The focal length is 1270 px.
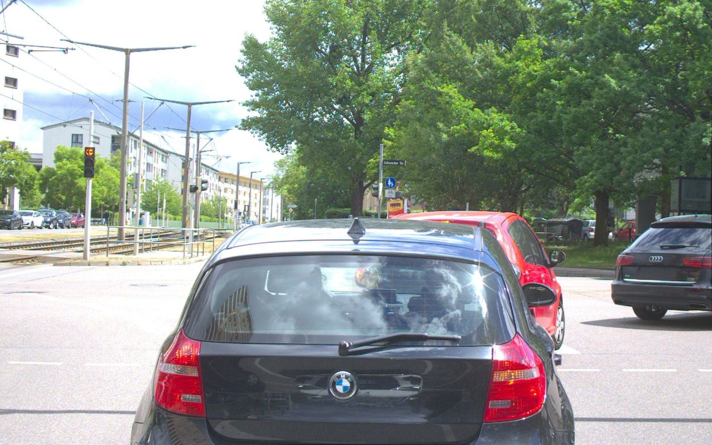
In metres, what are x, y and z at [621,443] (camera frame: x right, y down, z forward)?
(1.72, 1.44, 8.16)

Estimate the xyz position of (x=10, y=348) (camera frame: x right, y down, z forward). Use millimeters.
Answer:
(-3450, 1309, 12794)

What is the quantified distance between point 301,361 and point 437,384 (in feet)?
1.69

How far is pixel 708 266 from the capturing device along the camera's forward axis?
51.3 feet

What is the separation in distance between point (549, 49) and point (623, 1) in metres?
5.82

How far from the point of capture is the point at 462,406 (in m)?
4.37

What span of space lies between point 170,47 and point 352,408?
198 feet

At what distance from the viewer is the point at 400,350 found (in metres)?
4.34

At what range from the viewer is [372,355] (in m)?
4.33

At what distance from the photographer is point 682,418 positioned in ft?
29.9

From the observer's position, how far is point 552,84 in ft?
150

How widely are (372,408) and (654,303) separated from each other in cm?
1248

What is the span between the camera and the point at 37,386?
1026 centimetres

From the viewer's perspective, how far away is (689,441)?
827 centimetres

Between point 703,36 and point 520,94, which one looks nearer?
point 703,36

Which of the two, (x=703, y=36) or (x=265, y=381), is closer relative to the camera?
(x=265, y=381)

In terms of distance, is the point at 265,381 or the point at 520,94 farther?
the point at 520,94

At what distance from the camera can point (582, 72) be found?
44388 millimetres

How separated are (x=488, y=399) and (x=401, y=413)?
31 centimetres

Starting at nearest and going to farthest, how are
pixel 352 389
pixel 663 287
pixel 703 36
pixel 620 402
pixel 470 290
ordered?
pixel 352 389, pixel 470 290, pixel 620 402, pixel 663 287, pixel 703 36

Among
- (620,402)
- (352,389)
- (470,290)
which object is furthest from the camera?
(620,402)

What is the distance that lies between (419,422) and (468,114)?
4113cm

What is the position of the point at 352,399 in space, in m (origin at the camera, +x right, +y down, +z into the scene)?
(0.00, 0.62, 4.35)
